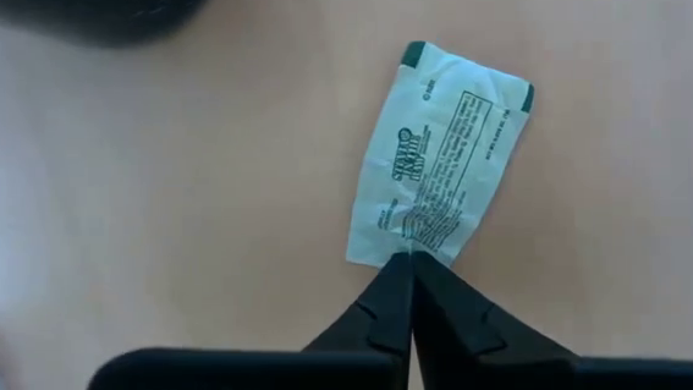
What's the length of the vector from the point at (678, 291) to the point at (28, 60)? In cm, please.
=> 16.3 cm
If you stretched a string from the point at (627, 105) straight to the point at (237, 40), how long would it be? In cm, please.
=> 8.5 cm
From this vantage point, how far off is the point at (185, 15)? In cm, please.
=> 9.3 cm
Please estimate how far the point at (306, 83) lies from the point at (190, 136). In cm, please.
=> 3.2 cm
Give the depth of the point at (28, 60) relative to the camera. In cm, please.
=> 10.2 cm
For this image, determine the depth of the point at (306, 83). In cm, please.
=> 9.0 cm
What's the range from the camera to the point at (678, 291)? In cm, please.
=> 8.3 cm
